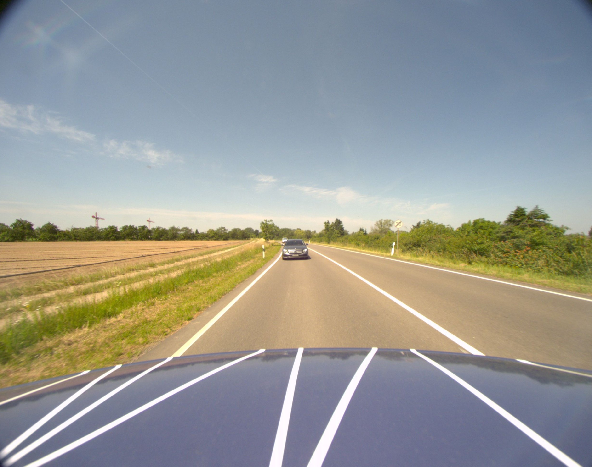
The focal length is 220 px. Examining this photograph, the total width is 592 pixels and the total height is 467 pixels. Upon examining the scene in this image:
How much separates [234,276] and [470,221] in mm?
67028

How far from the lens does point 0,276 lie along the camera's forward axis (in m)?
10.5

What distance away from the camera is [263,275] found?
9.82 meters

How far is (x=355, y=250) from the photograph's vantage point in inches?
945

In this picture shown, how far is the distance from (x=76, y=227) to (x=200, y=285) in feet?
330

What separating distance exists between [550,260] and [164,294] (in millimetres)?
16239

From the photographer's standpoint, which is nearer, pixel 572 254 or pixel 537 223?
pixel 572 254

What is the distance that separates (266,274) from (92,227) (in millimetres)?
99880

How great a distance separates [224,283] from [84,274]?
749 cm

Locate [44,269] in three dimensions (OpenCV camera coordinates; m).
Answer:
(-14.59, 2.10, 12.96)

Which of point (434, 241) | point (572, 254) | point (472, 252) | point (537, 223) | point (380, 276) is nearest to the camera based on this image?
point (380, 276)

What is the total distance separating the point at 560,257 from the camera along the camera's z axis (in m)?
9.79

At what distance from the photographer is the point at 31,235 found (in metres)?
70.8

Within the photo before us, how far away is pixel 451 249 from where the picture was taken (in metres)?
13.4

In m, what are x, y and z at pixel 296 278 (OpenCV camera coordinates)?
(0.02, 1.86, 8.90)

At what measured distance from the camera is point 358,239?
38.0 meters

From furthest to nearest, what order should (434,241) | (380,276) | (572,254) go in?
(434,241) → (572,254) → (380,276)

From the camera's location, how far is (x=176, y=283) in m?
7.73

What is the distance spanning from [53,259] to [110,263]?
26.7 ft

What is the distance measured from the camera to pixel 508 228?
4263 centimetres

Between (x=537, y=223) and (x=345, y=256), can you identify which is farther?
(x=537, y=223)

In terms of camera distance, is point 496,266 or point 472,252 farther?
point 472,252

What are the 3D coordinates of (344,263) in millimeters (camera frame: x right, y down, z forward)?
(3023, 1855, 13437)
